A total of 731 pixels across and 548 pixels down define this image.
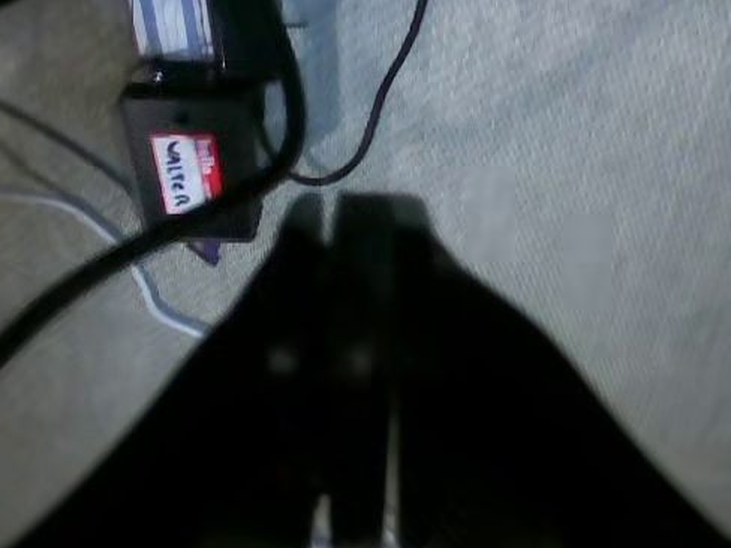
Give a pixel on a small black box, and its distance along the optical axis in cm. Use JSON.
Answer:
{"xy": [195, 175], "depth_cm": 64.4}

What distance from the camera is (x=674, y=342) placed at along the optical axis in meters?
0.884

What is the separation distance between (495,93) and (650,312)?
30.8cm

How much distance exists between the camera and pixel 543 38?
0.680m

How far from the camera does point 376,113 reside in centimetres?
71.9

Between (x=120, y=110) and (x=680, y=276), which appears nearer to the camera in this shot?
(x=120, y=110)

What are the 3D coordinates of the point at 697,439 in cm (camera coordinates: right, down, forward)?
(40.3, 20.2, 98.1)

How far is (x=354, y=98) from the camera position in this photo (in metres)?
0.712

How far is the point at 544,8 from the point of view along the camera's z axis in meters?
0.664

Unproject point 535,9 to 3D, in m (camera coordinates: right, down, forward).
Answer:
(0.136, -0.209, 0.666)

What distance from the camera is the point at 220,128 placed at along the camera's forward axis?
621mm

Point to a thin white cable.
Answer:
(15, 193)

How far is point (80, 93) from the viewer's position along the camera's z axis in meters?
0.708

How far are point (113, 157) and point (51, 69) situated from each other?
3.51 inches

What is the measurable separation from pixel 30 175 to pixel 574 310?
1.796 ft

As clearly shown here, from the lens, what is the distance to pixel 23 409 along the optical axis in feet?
3.049

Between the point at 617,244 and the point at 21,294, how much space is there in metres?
0.600
